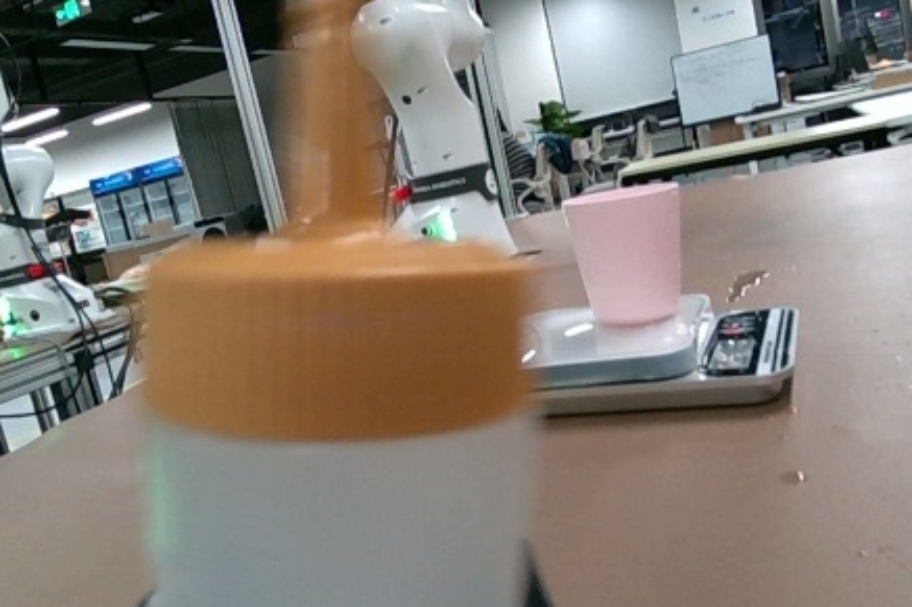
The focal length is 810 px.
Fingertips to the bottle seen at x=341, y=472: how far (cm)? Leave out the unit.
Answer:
8.3
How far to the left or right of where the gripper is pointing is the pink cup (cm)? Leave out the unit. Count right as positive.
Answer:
+14.5
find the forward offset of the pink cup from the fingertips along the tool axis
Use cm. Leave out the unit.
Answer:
34.7
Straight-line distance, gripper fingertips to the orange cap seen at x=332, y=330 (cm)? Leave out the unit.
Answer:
9.3
